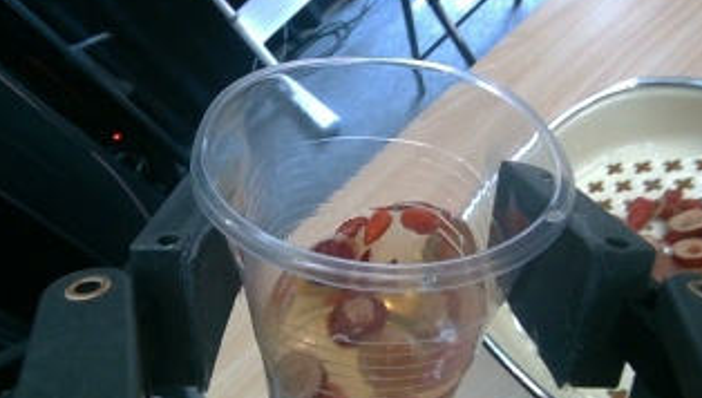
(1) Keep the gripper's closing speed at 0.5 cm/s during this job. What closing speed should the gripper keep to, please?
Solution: 0.5 cm/s
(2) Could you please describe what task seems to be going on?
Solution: The gripper seems to be holding a cup of liquid with red pieces in it, perhaps while preparing a drink.
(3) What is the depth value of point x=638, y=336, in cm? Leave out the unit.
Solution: 7.4
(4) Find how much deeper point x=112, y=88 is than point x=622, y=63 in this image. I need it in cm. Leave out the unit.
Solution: 84.2
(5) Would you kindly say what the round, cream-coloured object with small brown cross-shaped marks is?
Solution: A tray or shallow dish.
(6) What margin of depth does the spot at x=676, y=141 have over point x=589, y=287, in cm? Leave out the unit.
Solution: 14.1
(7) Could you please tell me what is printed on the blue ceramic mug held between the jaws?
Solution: It's a clear plastic cup, not a blue mug.
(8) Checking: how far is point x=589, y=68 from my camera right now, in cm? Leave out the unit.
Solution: 41.0
